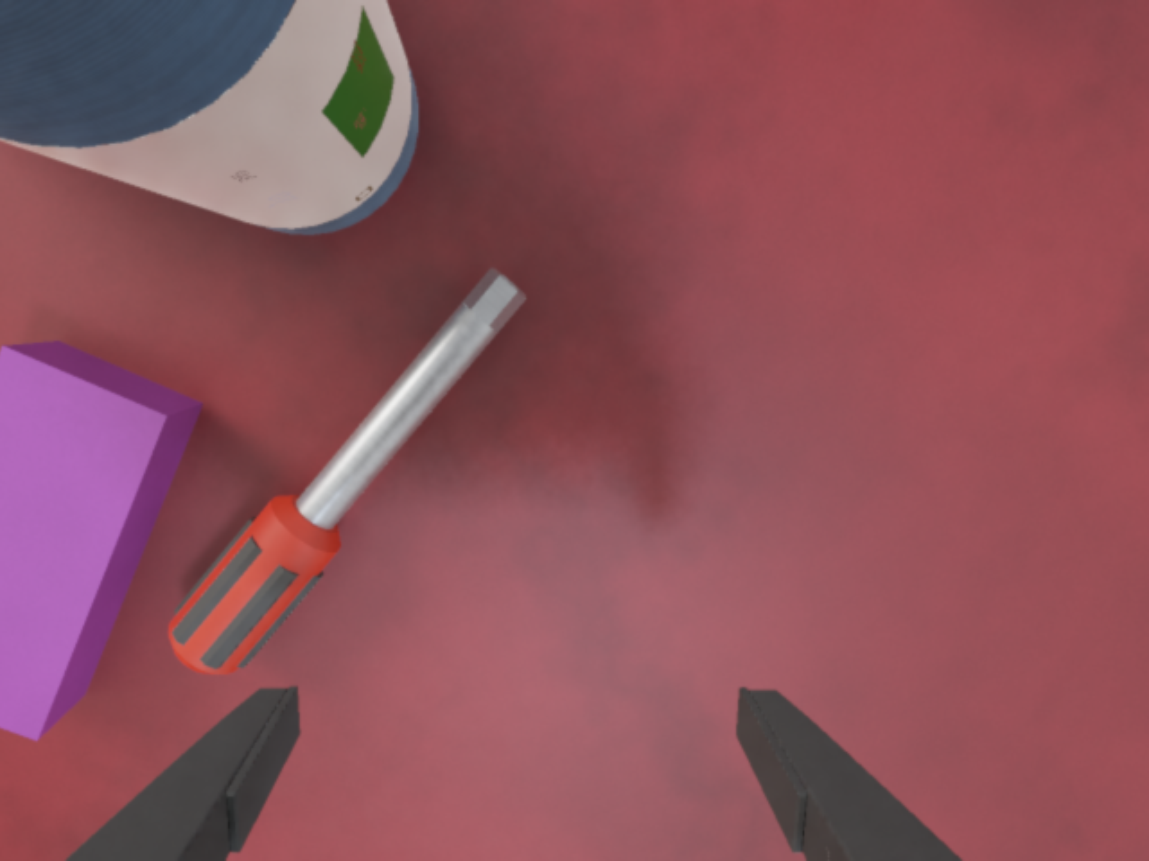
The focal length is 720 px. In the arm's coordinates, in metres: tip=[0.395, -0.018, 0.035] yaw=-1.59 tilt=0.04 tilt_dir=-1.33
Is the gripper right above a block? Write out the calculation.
Block: pixel (40, 537)
Spot straight below the gripper: (511, 593)
Gap right in the picture ≈ -0.098 m
Gap up in the picture ≈ 0.022 m
Picture right, in the arm's axes = (cos(yaw), sin(yaw)) = (cos(-1.59), sin(-1.59)) = (-0.019, -1.000)
Picture up, in the arm's axes = (-sin(yaw), cos(yaw)) = (1.000, -0.019)
Move = gap right * picture right + gap up * picture up = -0.098 * (-0.019, -1.000) + 0.022 * (1.000, -0.019) = (0.024, 0.098) m
Target = tip + move = (0.395, -0.018) + (0.024, 0.098) = (0.419, 0.080) m
Length of the move = sqrt(0.024^2 + 0.098^2) = 0.101 m
Lined up (within 0.02 m)? 0.101 >= 0.02, so no
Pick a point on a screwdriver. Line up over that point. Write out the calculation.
Screwdriver: pixel (307, 521)
Spot straight below the gripper: (511, 593)
Gap right in the picture ≈ -0.044 m
Gap up in the picture ≈ 0.024 m
Picture right, in the arm's axes = (cos(yaw), sin(yaw)) = (cos(-1.59), sin(-1.59)) = (-0.019, -1.000)
Picture up, in the arm's axes = (-sin(yaw), cos(yaw)) = (1.000, -0.019)
Move = gap right * picture right + gap up * picture up = -0.044 * (-0.019, -1.000) + 0.024 * (1.000, -0.019) = (0.025, 0.044) m
Target = tip + move = (0.395, -0.018) + (0.025, 0.044) = (0.420, 0.026) m
Length of the move = sqrt(0.025^2 + 0.044^2) = 0.051 m
Lined up to begin with (within 0.02 m)? 0.051 >= 0.02, so no
